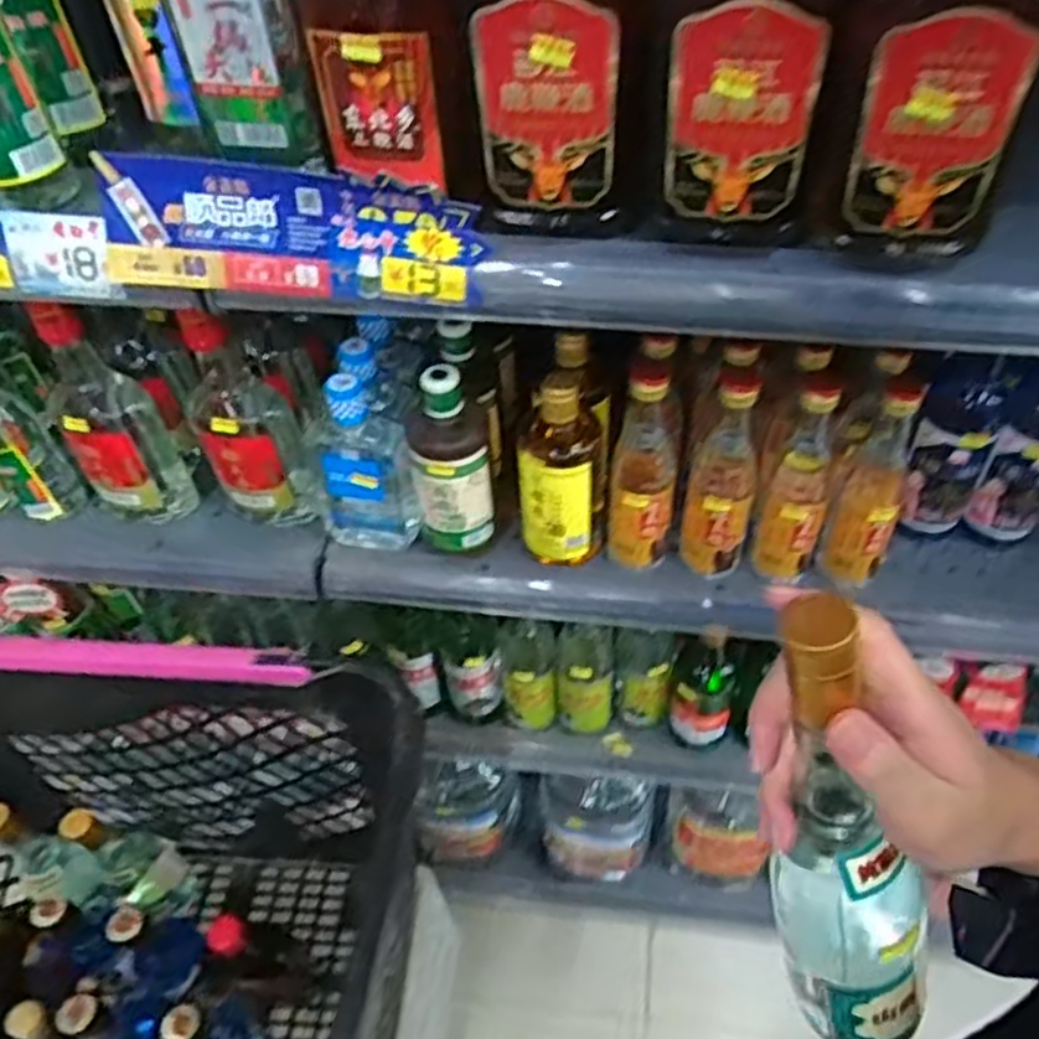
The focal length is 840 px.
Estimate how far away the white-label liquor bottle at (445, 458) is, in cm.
71.3
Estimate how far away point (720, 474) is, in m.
0.663
